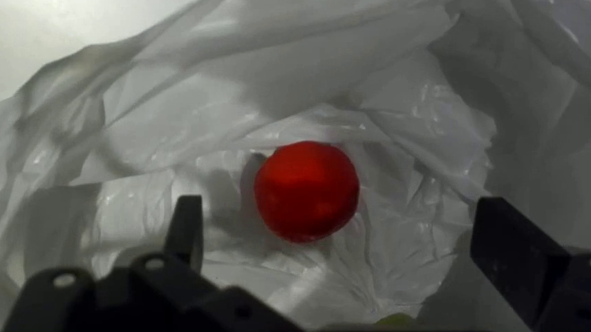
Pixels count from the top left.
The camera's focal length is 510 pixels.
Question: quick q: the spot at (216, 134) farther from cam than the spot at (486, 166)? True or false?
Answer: False

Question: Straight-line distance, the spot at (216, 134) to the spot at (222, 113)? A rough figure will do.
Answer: 9 millimetres

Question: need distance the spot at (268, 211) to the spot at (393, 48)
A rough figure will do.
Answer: 84 millimetres

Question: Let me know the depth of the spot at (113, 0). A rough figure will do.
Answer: 211 millimetres

